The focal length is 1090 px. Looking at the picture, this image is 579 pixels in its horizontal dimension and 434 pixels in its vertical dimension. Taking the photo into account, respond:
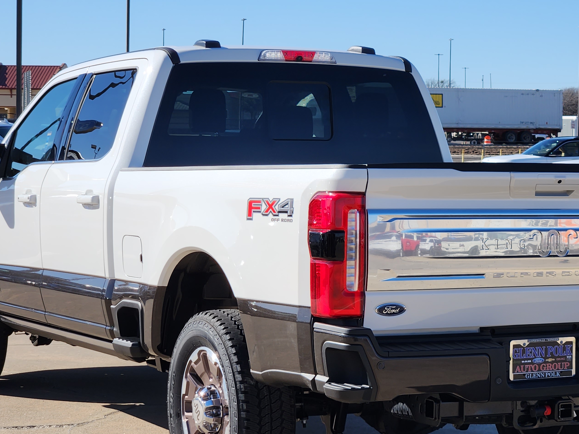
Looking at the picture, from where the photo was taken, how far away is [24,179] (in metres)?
6.85

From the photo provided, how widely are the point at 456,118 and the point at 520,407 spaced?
227ft

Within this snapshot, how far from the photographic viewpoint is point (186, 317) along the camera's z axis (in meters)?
5.63

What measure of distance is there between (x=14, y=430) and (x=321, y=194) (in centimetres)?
318

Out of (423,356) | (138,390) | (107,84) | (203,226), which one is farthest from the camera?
(138,390)

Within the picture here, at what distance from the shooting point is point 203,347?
16.6 ft

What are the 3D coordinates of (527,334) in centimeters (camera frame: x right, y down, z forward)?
(99, 49, 449)

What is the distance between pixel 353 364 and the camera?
4.12 meters

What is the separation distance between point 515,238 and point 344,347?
0.87 metres

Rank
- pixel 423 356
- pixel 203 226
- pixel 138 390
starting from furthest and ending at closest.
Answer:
pixel 138 390
pixel 203 226
pixel 423 356

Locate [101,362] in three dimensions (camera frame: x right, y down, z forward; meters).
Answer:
(-1.50, 1.17, 8.78)

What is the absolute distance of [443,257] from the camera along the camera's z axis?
14.0 ft

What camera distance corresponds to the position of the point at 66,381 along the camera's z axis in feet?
26.5

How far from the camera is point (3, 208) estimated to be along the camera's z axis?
23.3 feet

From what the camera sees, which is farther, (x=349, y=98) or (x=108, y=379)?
(x=108, y=379)

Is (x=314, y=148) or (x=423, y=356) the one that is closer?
(x=423, y=356)

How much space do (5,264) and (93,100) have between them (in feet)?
4.20

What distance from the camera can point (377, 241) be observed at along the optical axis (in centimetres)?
416

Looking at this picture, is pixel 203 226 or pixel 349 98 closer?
pixel 203 226

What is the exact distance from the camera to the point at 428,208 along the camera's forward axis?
4.24m

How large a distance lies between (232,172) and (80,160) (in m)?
1.78

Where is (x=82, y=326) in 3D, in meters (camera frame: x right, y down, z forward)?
(-1.15, 0.61, 6.15)

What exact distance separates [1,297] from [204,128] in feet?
6.19
